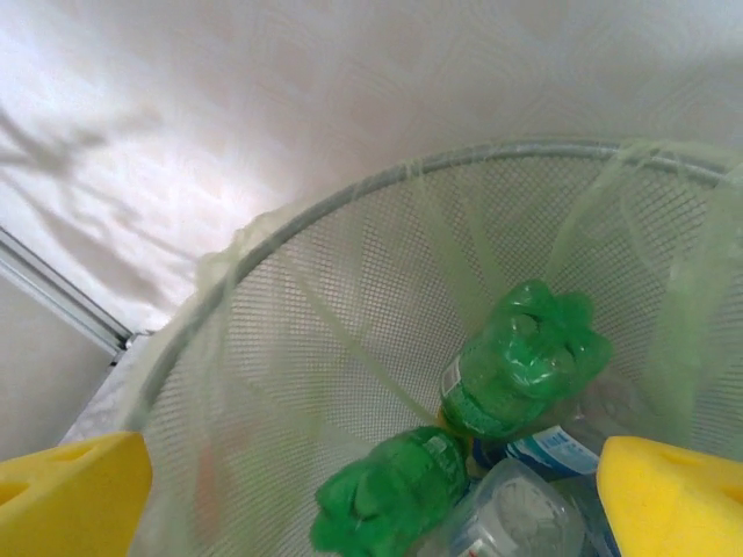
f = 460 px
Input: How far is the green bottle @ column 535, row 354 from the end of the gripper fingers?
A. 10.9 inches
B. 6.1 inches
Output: B. 6.1 inches
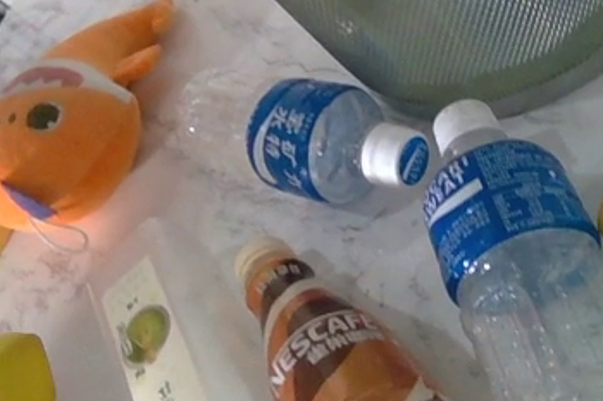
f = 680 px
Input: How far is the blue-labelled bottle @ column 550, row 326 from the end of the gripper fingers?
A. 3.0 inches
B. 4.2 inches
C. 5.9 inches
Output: C. 5.9 inches
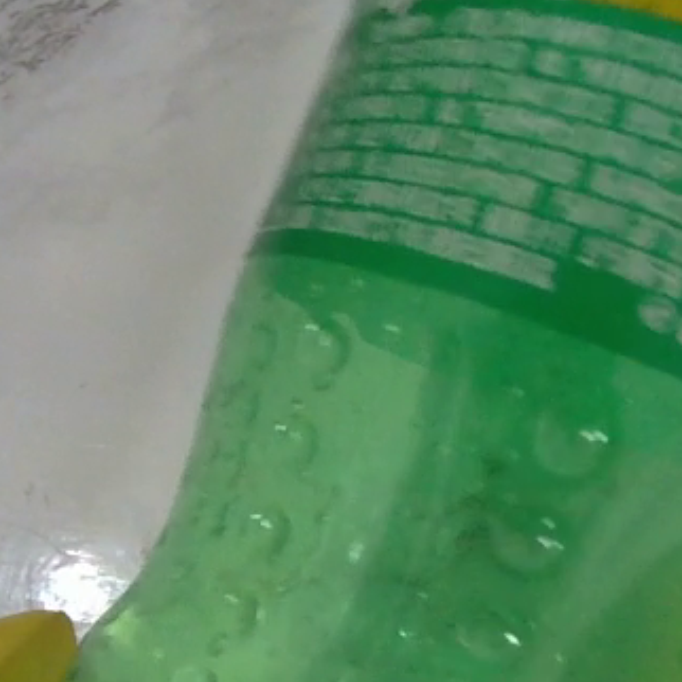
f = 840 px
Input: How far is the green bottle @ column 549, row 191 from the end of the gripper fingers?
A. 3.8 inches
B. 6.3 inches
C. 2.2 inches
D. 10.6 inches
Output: C. 2.2 inches
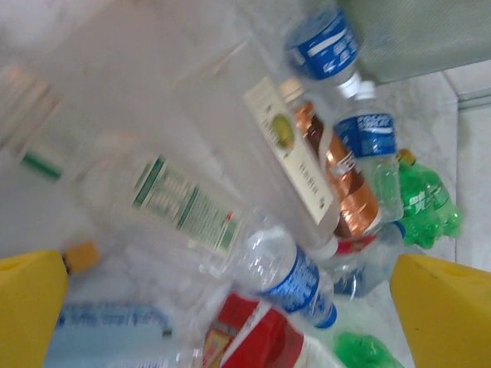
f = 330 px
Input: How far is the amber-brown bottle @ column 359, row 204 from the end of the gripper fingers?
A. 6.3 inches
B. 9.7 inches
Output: B. 9.7 inches
